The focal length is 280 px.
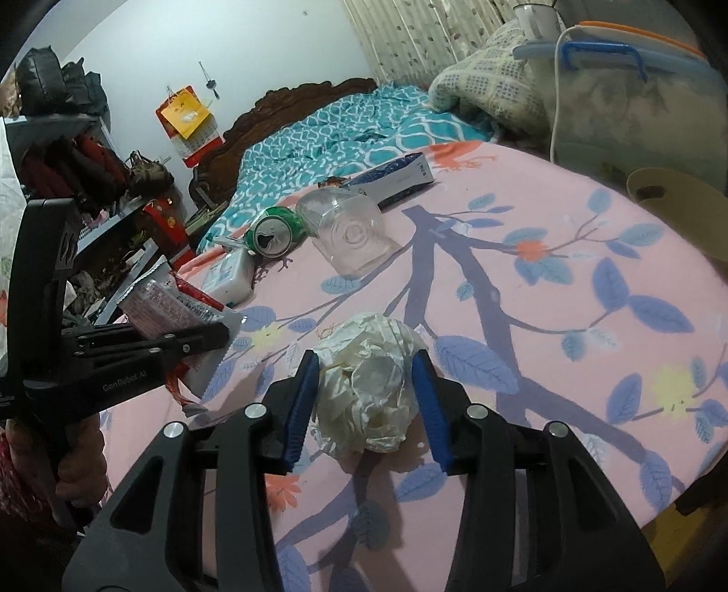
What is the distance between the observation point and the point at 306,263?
0.318 meters

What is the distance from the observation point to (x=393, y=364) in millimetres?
114

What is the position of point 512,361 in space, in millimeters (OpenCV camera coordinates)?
(79, 37, 133)

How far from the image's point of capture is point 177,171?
181.1cm

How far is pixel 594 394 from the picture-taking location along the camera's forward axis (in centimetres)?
9.5

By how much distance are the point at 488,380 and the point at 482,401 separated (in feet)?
0.042

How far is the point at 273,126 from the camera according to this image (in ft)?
6.156

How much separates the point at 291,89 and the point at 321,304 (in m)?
2.370

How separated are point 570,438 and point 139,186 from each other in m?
2.398

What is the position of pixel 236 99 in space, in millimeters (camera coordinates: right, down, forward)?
(-1044, -1572, 1704)

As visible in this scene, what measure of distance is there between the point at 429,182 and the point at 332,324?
268 mm

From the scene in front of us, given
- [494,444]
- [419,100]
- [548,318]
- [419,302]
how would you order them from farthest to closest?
[419,100], [419,302], [548,318], [494,444]

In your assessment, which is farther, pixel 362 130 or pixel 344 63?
pixel 344 63

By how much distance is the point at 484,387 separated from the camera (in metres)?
0.130

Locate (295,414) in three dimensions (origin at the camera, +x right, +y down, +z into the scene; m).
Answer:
(-0.021, 0.037, 0.079)

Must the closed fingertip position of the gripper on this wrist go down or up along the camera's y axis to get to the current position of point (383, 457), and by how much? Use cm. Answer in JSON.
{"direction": "down", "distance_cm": 4.5}

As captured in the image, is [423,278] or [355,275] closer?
[423,278]

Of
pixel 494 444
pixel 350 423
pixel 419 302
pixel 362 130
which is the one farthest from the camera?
pixel 362 130

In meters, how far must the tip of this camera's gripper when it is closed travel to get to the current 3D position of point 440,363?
0.048

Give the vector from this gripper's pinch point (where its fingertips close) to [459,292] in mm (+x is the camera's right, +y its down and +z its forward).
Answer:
(65, -37, 58)

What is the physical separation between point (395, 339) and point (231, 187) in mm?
2354

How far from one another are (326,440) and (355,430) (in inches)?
0.61

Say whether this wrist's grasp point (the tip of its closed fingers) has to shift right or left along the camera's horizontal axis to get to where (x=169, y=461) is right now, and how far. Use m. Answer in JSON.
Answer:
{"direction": "left", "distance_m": 0.051}

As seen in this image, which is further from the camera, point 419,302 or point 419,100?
point 419,100

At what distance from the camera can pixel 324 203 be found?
0.266 m

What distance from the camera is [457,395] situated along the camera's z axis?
0.281 feet

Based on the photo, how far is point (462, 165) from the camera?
1.335ft
